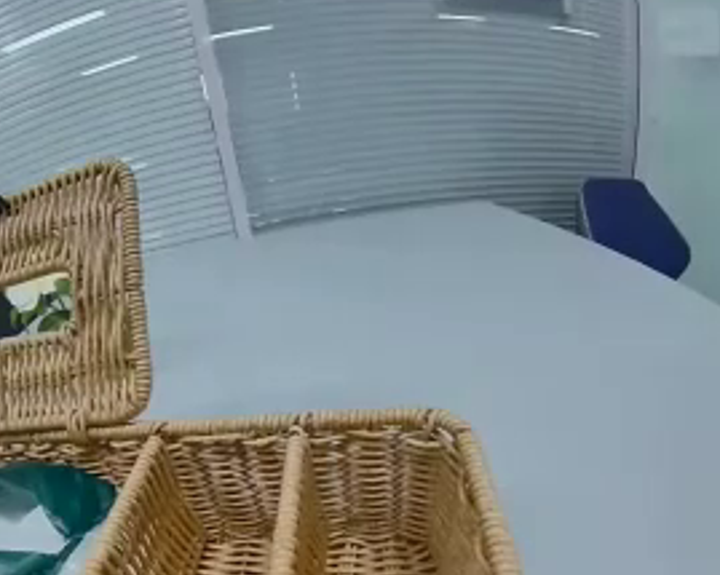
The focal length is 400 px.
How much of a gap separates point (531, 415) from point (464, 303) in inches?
8.03

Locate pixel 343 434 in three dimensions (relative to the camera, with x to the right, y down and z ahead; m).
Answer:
(-0.005, 0.056, 0.150)

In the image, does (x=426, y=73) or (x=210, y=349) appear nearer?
(x=210, y=349)

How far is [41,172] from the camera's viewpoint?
0.763 meters

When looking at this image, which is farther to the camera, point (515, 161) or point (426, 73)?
point (515, 161)

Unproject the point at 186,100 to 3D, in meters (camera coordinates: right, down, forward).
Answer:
(-0.345, -0.419, 0.834)

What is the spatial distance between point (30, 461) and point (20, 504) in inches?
0.96

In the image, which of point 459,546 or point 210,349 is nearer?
point 459,546

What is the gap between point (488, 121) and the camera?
102.3cm

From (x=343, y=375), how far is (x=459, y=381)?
0.095 m

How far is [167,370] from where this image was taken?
0.375 metres

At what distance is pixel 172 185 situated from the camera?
87.0 centimetres

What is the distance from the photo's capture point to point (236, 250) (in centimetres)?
81.2

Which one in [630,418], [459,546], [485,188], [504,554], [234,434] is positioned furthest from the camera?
[485,188]

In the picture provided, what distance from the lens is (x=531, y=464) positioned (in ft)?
0.774

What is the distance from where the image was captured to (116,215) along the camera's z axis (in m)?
0.172

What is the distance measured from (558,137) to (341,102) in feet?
1.836

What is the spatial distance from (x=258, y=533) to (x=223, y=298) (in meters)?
0.427

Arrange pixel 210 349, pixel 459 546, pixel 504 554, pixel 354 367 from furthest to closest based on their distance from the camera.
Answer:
1. pixel 210 349
2. pixel 354 367
3. pixel 459 546
4. pixel 504 554

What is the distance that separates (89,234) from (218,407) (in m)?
0.188

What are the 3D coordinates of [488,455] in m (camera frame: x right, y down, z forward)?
(0.086, 0.102, 0.244)

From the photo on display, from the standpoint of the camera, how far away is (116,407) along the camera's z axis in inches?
6.05

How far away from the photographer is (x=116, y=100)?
786 mm
